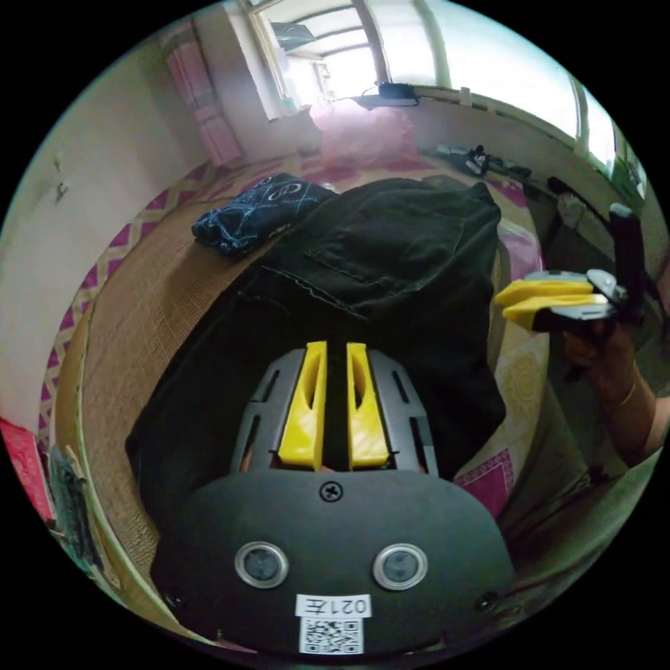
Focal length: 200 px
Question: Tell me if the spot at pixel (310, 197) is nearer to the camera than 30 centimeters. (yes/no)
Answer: No

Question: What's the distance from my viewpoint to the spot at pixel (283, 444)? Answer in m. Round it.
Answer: ~0.06 meters

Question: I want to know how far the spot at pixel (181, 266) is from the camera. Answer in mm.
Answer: ~421 millimeters

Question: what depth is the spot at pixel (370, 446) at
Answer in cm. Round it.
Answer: ~6 centimeters

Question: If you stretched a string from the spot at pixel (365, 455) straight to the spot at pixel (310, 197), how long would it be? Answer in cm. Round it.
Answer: ~54 centimeters

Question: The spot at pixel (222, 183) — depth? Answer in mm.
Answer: ~1042 millimeters

